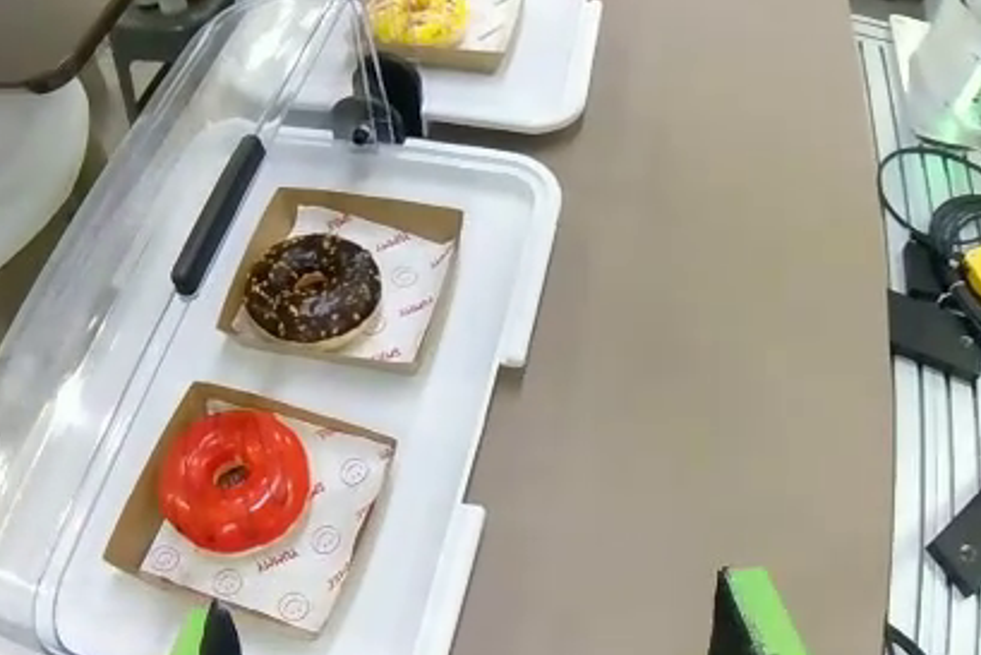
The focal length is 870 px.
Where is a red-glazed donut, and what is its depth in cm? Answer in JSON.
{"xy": [236, 483], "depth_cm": 51.1}
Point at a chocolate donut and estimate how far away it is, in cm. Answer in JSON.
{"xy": [315, 291], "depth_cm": 57.5}
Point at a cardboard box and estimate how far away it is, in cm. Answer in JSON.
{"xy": [432, 221], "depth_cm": 61.2}
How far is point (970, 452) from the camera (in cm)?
65.0
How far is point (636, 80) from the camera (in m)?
0.707
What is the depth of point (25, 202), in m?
0.787
